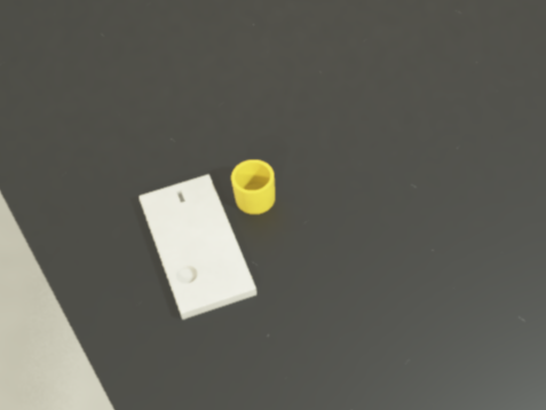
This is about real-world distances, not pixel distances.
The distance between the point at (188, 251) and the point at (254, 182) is 11.5cm.
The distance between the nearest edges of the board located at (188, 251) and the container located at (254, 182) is 1.7cm.
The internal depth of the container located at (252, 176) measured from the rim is 3.6cm.
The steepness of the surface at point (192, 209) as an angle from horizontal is 0°.
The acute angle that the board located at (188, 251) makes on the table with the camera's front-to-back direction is 15°.
